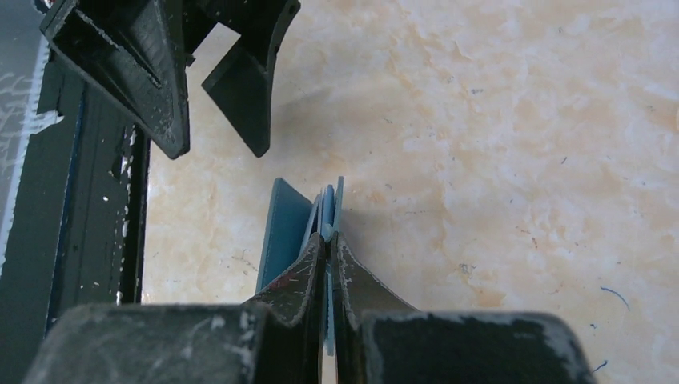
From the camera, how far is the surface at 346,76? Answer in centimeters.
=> 32.8 centimeters
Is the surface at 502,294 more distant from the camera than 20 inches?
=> no
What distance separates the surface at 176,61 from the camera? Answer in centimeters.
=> 16.8 centimeters
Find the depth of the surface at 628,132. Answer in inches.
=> 10.7 inches
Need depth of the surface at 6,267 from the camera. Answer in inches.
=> 12.2 inches
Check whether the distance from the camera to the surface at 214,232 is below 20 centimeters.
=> no
